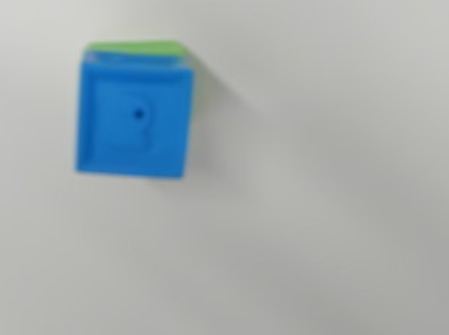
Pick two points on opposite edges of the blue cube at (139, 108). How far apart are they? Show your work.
True size ≈ 5.3 cm
Endpoints: (77, 105), (190, 111)
Size in pixels = sqrt((190 - 77)^2 + (111 - 105)^2) = 113 px
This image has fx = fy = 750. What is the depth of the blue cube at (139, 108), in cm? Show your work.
Depth = focal length * true size / size in pixels = 750 * 5.3 / 113 = 35.2 cm
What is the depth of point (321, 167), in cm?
47.3
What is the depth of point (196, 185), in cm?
47.5
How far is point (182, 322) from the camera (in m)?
0.501
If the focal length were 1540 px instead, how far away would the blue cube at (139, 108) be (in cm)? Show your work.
Depth = focal length * true size / size in pixels = 1540 * 5.3 / 113 = 72.2 cm
